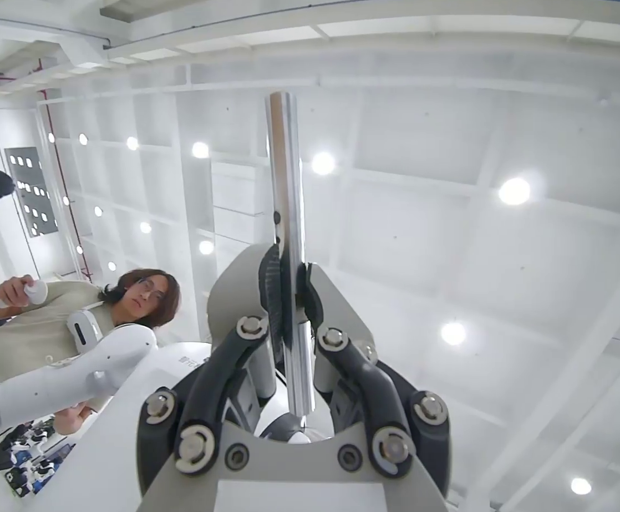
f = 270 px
How far does the camera sit from the spot at pixel (320, 345) (centimetres)?
=> 8
Depth estimate for the spot at pixel (104, 201), please. Answer in centimetres.
=> 518
Given the spot at pixel (117, 505) and the spot at pixel (113, 194), return the one closer to the camera.
=> spot at pixel (117, 505)
Is the spot at pixel (247, 396) less than 20 cm out from the lens? (Y/N)
=> Y
Depth of the spot at pixel (125, 138) from the viewer (centimetres)?
=> 458
Tell me the distance from the viewpoint to the spot at pixel (9, 143). Answer in centimetres.
=> 439
